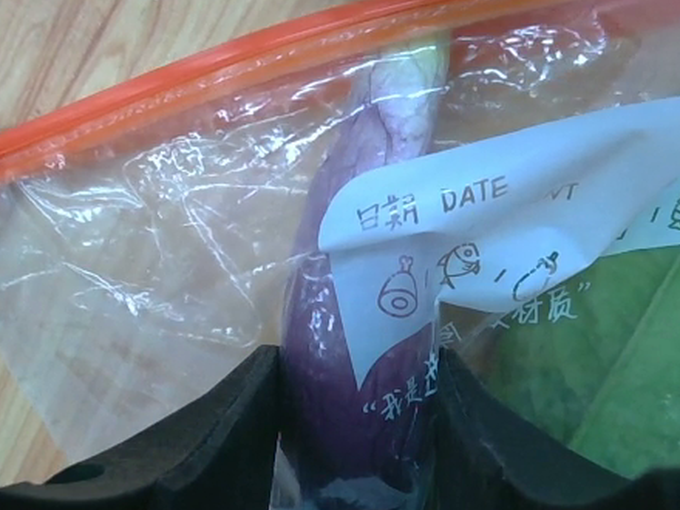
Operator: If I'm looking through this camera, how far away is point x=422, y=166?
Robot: 11.4 centimetres
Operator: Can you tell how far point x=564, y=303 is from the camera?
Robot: 13.5 centimetres
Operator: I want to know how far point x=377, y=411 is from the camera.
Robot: 12.5 centimetres
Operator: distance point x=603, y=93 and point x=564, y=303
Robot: 4.9 centimetres
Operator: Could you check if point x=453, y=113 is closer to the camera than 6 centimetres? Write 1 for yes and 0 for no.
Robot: 0
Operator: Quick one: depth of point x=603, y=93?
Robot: 13.6 centimetres
